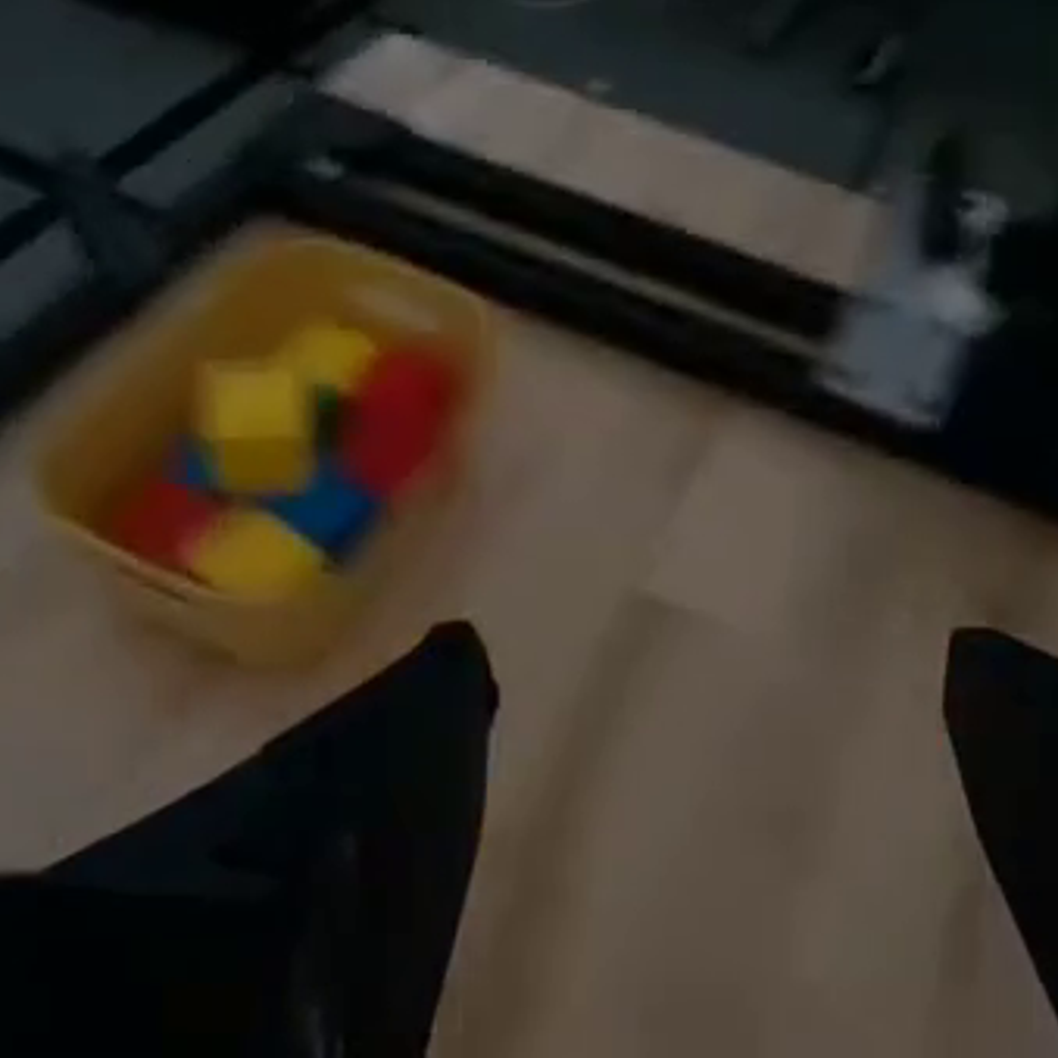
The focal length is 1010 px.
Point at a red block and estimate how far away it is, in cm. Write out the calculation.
Pixel: (170, 510)
Edges: (136, 554), (183, 488)
Span in pixels = √((183 − 136)² + (554 − 488)²) = 81 px
True span ≈ 2.6 cm
Distance from the camera = focal length × true span ÷ span in pixels = 1010 × 2.6 ÷ 81 = 32.4 cm
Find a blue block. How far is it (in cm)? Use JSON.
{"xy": [329, 513], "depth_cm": 33.3}
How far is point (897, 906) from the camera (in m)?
0.314
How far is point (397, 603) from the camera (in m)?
0.357
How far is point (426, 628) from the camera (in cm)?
35.2
